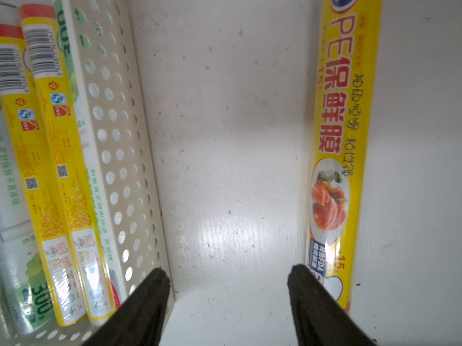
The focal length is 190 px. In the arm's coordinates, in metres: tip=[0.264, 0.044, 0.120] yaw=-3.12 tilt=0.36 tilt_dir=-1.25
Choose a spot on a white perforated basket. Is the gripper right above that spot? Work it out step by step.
White perforated basket: at (106, 66)
Spot straight below the gripper: (239, 208)
Gap right in the image ≈ -0.100 m
Gap up in the image ≈ 0.115 m
Image right, in the arm's axes = (cos(yaw), sin(yaw)) = (cos(-3.12), sin(-3.12)) = (-1.000, -0.022)
Image up, in the arm's axes = (-sin(yaw), cos(yaw)) = (0.022, -1.000)
Move = gap right × image right + gap up × image up = -0.100 × (-1.000, -0.022) + 0.115 × (0.022, -1.000) = (0.103, -0.113) m
New position = tip + move = (0.264, 0.044) + (0.103, -0.113) = (0.367, -0.069) m
Length of the move = √(0.103² + (-0.113)²) = 0.153 m
Lined up (within 0.02 m)? 0.153 ≥ 0.02, so no
